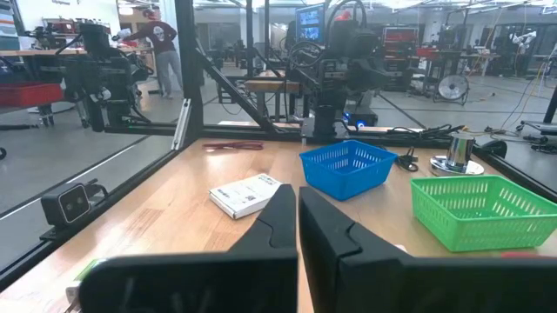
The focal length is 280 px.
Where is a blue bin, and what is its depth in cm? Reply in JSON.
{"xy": [332, 173], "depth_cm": 46.4}
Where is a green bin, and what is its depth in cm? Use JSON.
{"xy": [453, 204], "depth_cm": 43.6}
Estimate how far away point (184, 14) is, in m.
0.682
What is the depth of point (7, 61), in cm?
300.1
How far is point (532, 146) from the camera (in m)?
3.291
